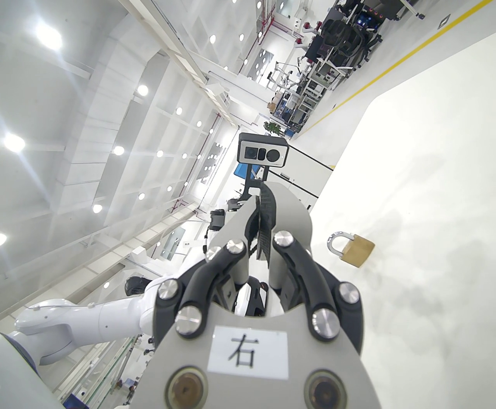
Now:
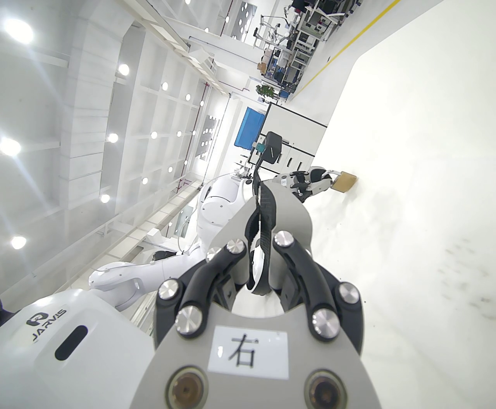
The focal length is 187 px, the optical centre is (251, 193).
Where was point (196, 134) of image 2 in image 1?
[201, 158]
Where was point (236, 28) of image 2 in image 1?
[252, 70]
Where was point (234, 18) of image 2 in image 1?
[252, 61]
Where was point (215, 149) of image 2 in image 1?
[217, 175]
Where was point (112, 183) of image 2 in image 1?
[108, 193]
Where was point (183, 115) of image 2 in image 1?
[191, 139]
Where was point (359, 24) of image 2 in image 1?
[365, 78]
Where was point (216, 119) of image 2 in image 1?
[222, 147]
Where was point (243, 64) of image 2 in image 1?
[255, 102]
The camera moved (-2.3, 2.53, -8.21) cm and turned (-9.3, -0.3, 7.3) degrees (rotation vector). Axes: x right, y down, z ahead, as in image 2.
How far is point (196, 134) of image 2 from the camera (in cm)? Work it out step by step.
Match in image 1: (201, 158)
Lens distortion: small
Without the rotation = (201, 158) rotated by (9.3, 0.3, -7.3) degrees = (194, 132)
Disparity in x = 194 − 196 = -2 px, too small to triangulate
Depth by eye ≈ 625.0 cm
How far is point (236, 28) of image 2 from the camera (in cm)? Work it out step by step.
Match in image 1: (252, 70)
Lens distortion: too large to triangulate
Depth by eye ≈ 547.4 cm
